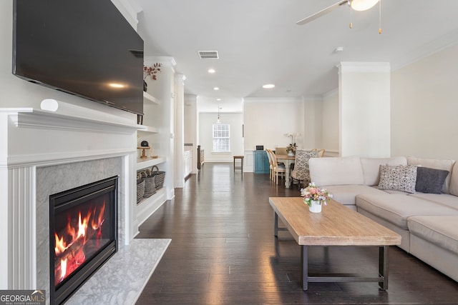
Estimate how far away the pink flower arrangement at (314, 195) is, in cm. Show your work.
Edge pixels: (300, 194), (331, 194)
True span ~ 30.5 cm
Span in pixels = 331 - 300 = 31 px
Focal length ~ 220 px
Distance = focal length * true span / span in pixels = 220 * 30.5 / 31 = 216.5 cm
